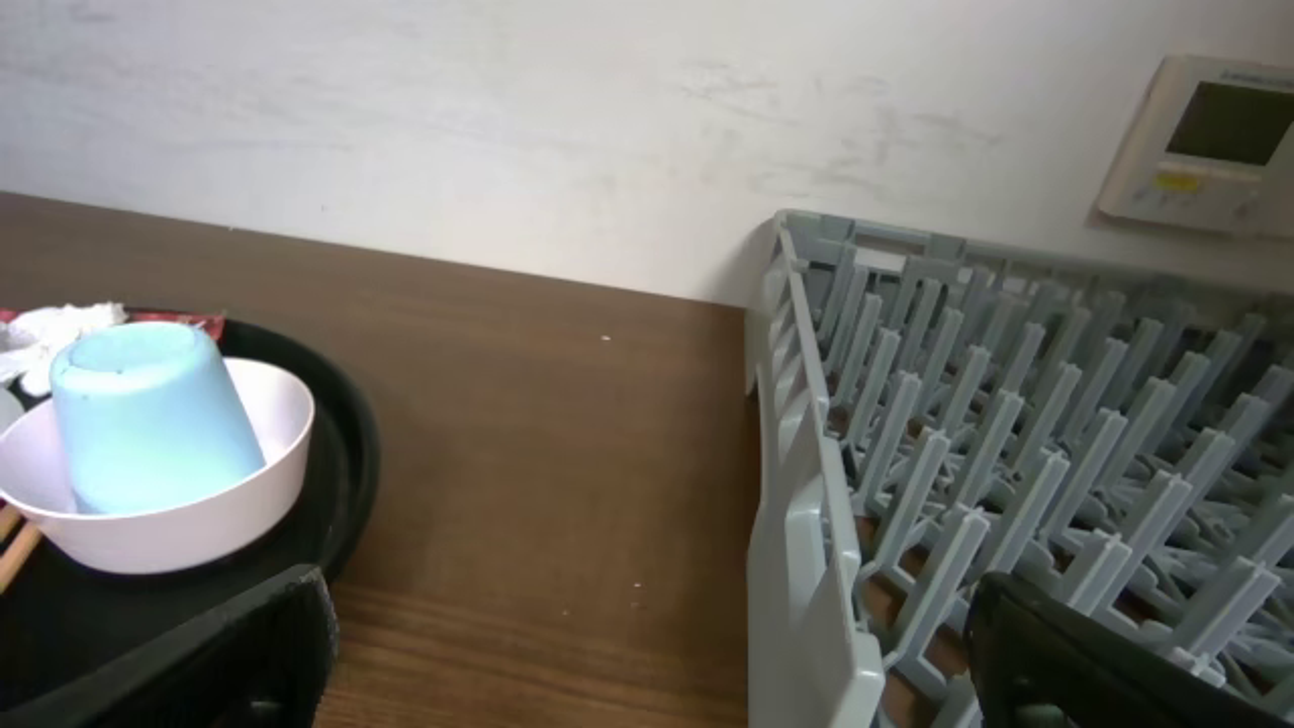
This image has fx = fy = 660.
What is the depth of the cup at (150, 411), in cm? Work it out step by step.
True size: about 7.9 cm
Endpoints: (126, 325), (177, 506)
Size in pixels = sqrt((177 - 126)^2 + (506 - 325)^2) = 188 px
Distance from the camera = focal length * true size / size in pixels = 660 * 7.9 / 188 = 27.7 cm
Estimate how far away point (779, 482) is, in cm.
30.9
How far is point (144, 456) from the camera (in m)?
0.266
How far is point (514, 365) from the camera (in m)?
0.480
